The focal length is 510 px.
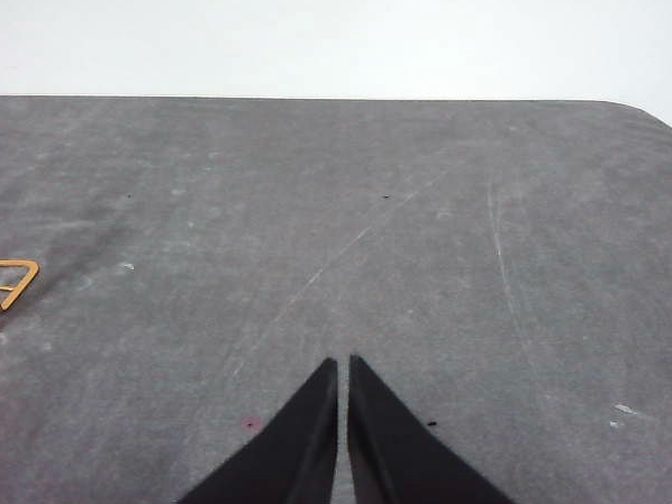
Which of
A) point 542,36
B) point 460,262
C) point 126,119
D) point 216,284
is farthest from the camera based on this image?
point 542,36

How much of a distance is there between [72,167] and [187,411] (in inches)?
13.24

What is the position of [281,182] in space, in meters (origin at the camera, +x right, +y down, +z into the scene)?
(-0.051, -0.065, 0.474)

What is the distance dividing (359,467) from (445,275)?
0.262 meters

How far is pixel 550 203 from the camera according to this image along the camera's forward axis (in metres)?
0.449

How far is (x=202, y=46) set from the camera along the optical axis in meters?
0.647

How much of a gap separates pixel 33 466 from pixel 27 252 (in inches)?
7.57

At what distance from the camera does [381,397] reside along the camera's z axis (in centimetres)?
9.9

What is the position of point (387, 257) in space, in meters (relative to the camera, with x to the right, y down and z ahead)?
(0.038, 0.004, 0.372)

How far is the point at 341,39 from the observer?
0.646 meters

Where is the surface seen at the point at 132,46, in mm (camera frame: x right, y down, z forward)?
(-257, -260, 645)

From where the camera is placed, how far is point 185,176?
0.479 metres

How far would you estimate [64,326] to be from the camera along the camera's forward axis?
30.5 cm

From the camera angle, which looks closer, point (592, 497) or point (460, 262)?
point (592, 497)

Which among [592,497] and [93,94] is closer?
[592,497]

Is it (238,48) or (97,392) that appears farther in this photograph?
(238,48)

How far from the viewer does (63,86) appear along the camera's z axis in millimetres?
671

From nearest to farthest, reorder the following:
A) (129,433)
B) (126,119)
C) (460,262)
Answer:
(129,433)
(460,262)
(126,119)

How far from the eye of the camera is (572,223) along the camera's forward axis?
421 millimetres

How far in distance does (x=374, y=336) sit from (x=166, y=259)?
16.4 cm

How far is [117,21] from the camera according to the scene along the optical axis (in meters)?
0.630

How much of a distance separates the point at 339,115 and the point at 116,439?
1.602ft

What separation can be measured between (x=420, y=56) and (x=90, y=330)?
0.532 metres
